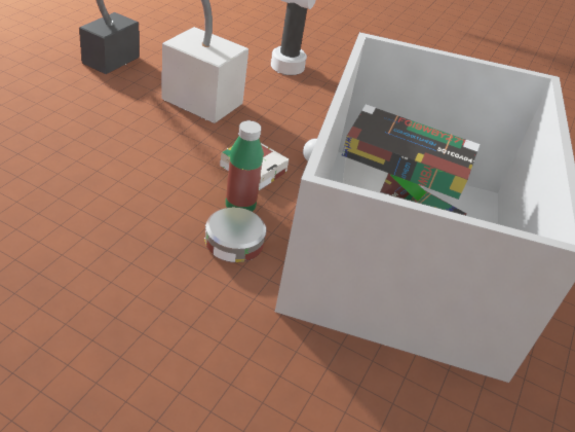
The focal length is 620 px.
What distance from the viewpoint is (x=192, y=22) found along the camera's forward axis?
1.43 metres

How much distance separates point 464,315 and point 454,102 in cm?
39.5

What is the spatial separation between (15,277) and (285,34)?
73.1cm

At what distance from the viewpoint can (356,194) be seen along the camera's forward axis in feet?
2.19

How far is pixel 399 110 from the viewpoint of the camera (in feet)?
3.37

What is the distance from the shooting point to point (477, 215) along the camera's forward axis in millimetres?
1025

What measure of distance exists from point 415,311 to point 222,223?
29.1 centimetres

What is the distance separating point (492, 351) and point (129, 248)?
0.49 metres

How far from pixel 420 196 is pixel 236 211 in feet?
0.96

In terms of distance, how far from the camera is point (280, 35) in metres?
1.43

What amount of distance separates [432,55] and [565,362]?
47.0 centimetres

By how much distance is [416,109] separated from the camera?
1019 mm

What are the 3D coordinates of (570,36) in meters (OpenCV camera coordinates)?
(0.725, -0.461, 1.649)

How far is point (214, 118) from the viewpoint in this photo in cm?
111.6

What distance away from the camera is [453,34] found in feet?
5.13

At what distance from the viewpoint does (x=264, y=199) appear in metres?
0.98

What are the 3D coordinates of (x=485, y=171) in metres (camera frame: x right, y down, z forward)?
(0.327, -0.074, 1.059)

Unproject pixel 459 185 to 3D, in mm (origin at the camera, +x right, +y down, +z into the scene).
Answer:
(218, -39, 808)
